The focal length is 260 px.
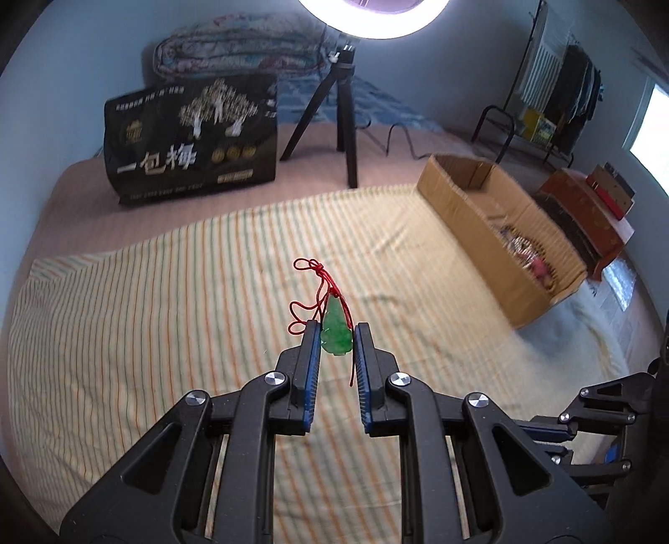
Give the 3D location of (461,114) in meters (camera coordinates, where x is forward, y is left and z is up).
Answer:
(1.745, -1.079, 1.275)

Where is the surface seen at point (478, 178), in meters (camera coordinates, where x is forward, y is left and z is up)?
(0.397, -0.260, 0.154)

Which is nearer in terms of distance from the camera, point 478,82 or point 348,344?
point 348,344

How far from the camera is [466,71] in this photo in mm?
1403

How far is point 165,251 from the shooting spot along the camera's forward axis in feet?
0.758

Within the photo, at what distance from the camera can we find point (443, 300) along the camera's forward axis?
249mm

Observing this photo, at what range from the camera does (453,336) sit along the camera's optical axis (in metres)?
0.224

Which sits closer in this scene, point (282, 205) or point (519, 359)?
point (519, 359)

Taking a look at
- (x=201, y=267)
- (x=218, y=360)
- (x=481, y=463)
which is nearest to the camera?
(x=481, y=463)

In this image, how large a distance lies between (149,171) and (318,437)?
33.6cm

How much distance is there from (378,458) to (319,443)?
4.6 cm

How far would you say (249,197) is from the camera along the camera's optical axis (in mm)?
311

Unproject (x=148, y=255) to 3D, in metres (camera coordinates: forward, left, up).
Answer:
(0.223, 0.199, 0.009)

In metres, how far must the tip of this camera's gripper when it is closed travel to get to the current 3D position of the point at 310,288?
0.108

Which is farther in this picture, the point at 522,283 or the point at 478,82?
the point at 478,82

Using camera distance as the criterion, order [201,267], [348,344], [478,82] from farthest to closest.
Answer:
1. [478,82]
2. [201,267]
3. [348,344]

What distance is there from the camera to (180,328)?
18.7 cm

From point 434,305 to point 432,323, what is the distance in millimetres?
22

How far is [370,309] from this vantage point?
0.756ft

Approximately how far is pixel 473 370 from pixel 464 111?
7.495 feet

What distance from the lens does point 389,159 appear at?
1.433 ft

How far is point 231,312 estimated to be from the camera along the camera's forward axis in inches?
8.17

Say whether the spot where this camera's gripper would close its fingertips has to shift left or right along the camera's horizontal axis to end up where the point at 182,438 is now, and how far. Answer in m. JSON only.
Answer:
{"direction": "left", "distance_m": 0.040}

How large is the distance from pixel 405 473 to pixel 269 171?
34.8 centimetres

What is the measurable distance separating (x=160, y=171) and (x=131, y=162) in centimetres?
4.6

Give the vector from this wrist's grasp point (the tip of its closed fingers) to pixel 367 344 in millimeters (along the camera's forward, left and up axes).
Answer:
(-29, -13, 2)

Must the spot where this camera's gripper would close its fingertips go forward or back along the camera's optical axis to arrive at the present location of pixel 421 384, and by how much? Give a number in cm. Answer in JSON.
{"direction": "back", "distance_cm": 5.6}
